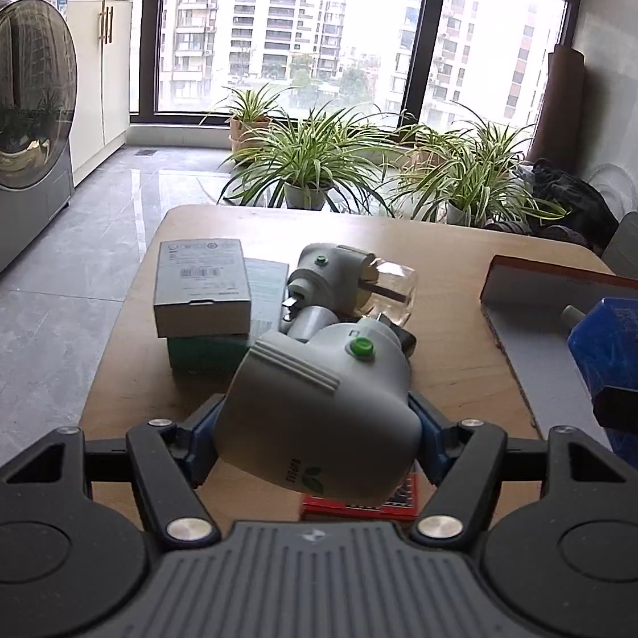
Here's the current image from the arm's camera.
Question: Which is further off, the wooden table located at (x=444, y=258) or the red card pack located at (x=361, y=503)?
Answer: wooden table

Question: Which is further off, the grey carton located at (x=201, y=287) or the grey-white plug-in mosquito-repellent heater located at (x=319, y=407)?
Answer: grey carton

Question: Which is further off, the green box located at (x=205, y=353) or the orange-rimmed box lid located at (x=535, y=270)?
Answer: orange-rimmed box lid

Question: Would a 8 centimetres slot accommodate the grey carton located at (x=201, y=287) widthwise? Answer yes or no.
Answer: Yes

